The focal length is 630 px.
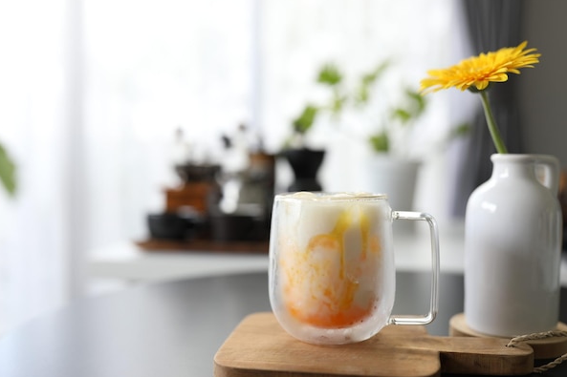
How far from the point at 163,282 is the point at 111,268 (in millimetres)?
845

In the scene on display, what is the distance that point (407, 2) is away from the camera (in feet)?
9.20

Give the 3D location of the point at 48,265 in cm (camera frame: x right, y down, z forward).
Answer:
(-104, 34, 279)

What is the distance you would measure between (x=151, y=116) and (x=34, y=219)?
686 millimetres

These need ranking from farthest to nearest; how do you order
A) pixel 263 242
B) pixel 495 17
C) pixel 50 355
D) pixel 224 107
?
pixel 224 107 > pixel 495 17 > pixel 263 242 > pixel 50 355

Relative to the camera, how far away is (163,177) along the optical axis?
2.97 meters

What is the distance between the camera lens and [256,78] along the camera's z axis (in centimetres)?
306

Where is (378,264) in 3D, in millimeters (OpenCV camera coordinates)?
(93, 75, 625)

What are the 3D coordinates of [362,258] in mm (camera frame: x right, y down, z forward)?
(77, 67, 612)

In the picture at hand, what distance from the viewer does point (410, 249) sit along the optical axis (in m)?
2.04

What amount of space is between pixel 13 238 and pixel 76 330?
2.13 metres

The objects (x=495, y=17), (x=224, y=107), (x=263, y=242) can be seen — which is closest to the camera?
(x=263, y=242)

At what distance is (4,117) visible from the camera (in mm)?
2605

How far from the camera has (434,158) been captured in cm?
277

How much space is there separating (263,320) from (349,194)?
19cm

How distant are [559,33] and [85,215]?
2.11 meters

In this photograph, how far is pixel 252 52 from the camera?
3.07 m

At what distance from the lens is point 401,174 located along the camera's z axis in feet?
7.50

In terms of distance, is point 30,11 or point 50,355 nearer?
point 50,355

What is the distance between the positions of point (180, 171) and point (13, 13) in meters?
1.07

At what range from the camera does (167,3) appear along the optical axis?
292cm
